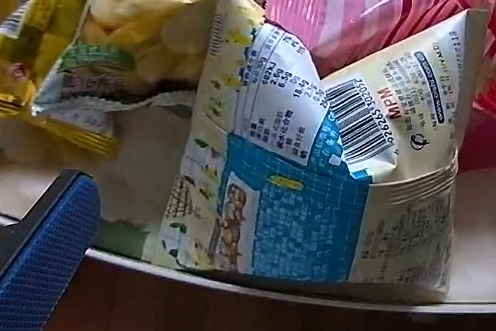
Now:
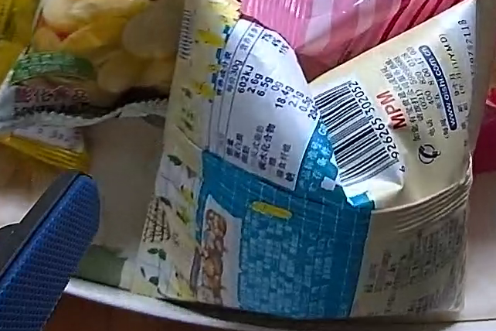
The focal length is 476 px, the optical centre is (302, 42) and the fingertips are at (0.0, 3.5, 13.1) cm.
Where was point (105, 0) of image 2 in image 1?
[147, 2]
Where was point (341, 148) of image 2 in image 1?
[346, 132]
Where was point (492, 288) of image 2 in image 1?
[477, 276]
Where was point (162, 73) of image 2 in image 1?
[192, 67]
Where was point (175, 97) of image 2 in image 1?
[204, 88]
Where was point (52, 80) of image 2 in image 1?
[96, 69]
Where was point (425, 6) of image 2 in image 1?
[422, 19]
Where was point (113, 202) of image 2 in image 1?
[137, 185]
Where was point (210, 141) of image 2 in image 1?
[235, 125]
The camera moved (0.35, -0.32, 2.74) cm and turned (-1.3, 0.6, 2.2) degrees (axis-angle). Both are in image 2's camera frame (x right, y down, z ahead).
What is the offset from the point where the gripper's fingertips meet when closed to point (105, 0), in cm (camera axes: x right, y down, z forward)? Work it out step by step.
Same point in image 1: (147, 2)
Lens distortion: too large to triangulate
Depth ≈ 15.4 cm
Right of the camera ≈ -6.8 cm
Down from the camera ≈ -1.5 cm
Offset = (right, down, depth) - fingertips = (-6.8, -1.5, 15.4) - (0.0, 3.5, 13.1) = (-6.8, -5.0, 2.3) cm
If I closed now, would that point be between the fingertips? no
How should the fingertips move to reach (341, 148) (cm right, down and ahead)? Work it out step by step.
Same point in image 1: (346, 132)
Lens distortion: small
Without the rotation = (346, 132) rotated by (1.3, -0.6, -2.2) degrees = (344, 119)
Disparity in y = 119 - 148 = -29 px
Pixels from centre = 119 - 42 = 77 px
Depth = (focal length * move down - pixels from centre * move ahead) / disparity = (476 * (-0.32) - 77 * 2.74) / (-29) = (-152.32 - 210.98) / (-29) = -363.3 / (-29) = 12.5 cm
Right of the camera = (x - centre x) * depth / focal length = (341 - 302) * 12.5 / 476 = 1.0 cm
Down from the camera = (y - centre y) * depth / focal length = (148 - 42) * 12.5 / 476 = 2.8 cm
Offset = (right, down, depth) - fingertips = (1.0, 2.8, 12.5) - (0.0, 3.5, 13.1) = (1.0, -0.7, -0.6) cm
If I closed now, would that point be between the fingertips? yes
